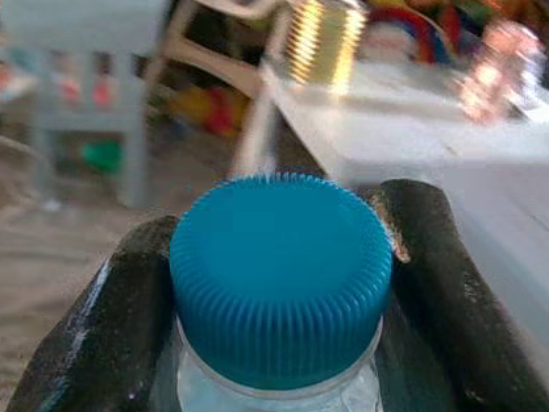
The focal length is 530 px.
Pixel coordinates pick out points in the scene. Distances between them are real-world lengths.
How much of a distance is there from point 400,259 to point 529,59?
1.16 metres

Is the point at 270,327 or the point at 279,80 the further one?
the point at 279,80

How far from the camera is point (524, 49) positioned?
3.435 ft

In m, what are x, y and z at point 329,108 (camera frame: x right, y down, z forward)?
(0.105, -0.189, 1.050)

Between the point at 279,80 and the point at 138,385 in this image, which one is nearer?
the point at 138,385

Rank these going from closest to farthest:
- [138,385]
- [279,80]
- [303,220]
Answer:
[138,385]
[303,220]
[279,80]

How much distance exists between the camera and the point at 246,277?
0.229 feet

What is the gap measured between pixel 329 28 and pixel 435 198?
108.5 cm

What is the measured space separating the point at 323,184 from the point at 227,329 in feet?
0.10

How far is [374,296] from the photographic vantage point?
0.229ft

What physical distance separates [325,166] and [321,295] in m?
0.87

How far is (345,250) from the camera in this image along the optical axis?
73mm

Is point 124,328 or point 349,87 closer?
point 124,328

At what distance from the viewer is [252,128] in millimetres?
1454

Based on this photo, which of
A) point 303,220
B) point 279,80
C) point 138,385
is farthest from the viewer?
point 279,80

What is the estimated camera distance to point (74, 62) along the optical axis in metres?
1.17

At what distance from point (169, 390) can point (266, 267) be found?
0.02 metres

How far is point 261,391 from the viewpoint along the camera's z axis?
7.2 cm

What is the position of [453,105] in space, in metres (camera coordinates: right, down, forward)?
(0.375, -0.211, 1.161)

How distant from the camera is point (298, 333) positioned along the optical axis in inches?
2.60

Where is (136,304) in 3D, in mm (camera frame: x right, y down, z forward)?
(-17, 12, 66)

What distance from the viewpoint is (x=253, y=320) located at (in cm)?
6.6
